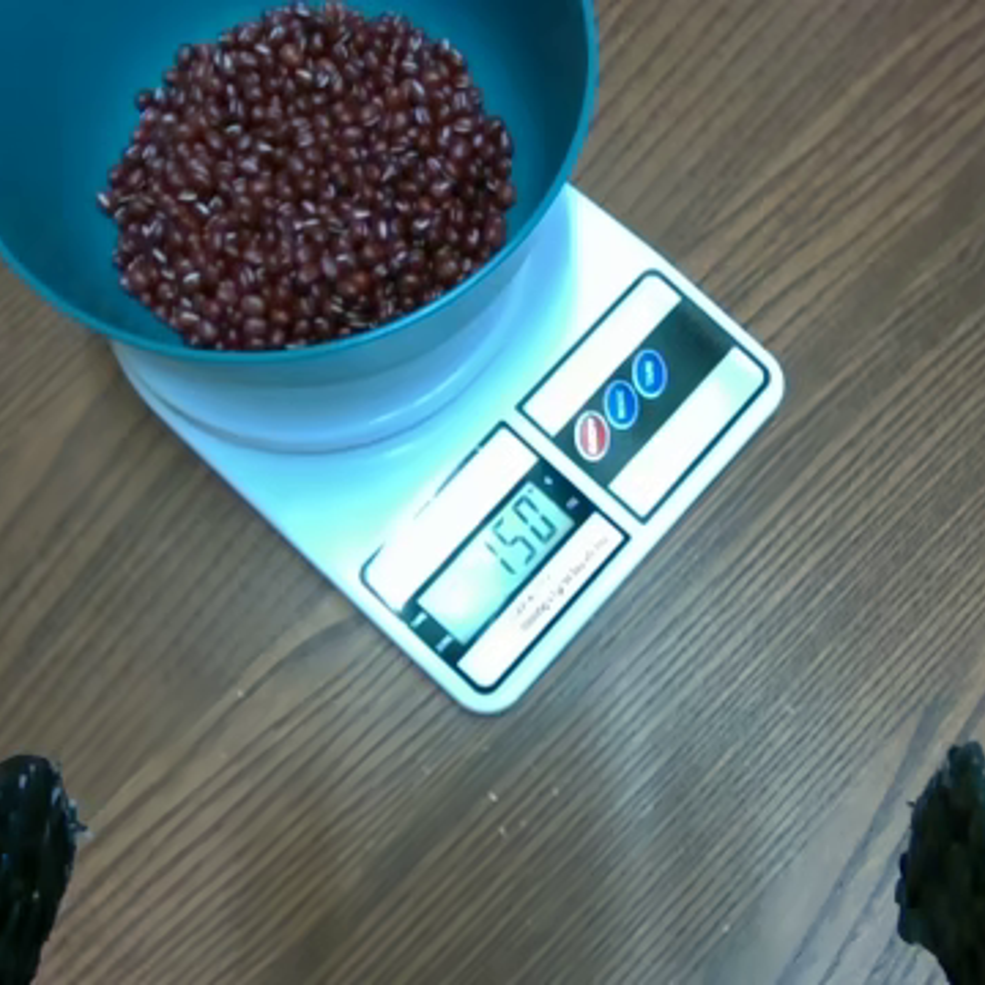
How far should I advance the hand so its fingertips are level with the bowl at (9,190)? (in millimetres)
I'd say 183mm.
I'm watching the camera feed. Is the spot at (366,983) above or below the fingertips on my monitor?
The spot at (366,983) appears below the fingertips in the picture.
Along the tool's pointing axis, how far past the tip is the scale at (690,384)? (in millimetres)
206mm in the pointing direction.
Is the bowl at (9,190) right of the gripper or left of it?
Pretty sure it's left.
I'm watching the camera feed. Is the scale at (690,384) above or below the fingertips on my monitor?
The scale at (690,384) appears above the fingertips in the picture.
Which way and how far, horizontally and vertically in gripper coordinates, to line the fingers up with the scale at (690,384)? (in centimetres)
Move the gripper 6.1cm to the right and 2.3cm down.
